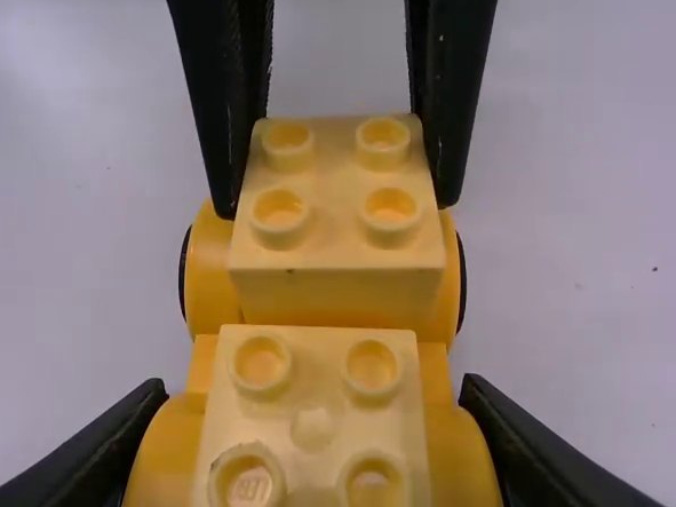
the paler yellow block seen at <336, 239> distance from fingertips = 43 millimeters.
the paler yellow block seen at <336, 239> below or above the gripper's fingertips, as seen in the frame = Above.
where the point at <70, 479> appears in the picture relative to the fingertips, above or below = Below.
